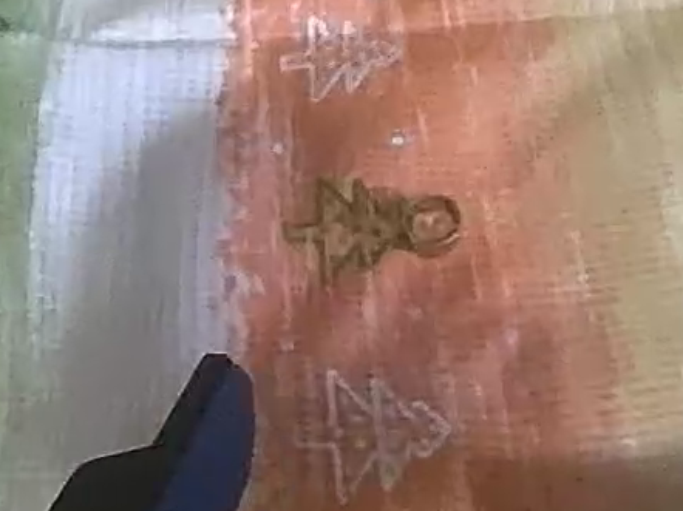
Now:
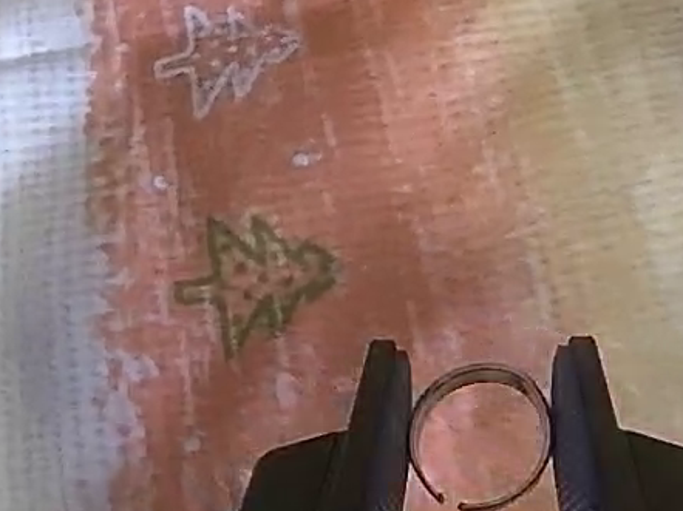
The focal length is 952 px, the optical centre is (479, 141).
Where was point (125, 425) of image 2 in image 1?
[234, 326]
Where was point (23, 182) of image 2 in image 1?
[164, 135]
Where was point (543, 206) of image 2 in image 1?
[586, 195]
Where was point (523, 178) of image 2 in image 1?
[571, 172]
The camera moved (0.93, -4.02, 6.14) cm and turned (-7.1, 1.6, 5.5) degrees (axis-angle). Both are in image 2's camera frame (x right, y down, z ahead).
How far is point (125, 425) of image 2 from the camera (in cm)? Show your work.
Same point in image 1: (234, 326)
Lens distortion: too large to triangulate
Depth ≈ 20.9 cm
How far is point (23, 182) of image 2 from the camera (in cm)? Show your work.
Same point in image 1: (164, 135)
Lens distortion: too large to triangulate
Depth ≈ 23.7 cm
